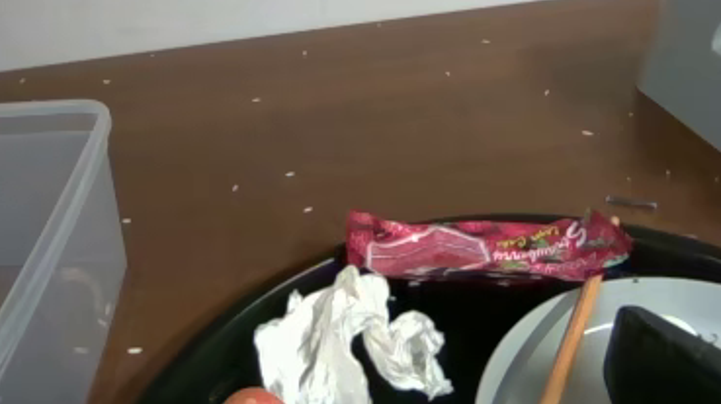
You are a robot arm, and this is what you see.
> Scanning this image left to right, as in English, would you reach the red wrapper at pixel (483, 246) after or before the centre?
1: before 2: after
2
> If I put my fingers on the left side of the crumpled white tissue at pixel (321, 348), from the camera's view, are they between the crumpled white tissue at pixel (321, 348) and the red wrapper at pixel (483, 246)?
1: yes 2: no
2
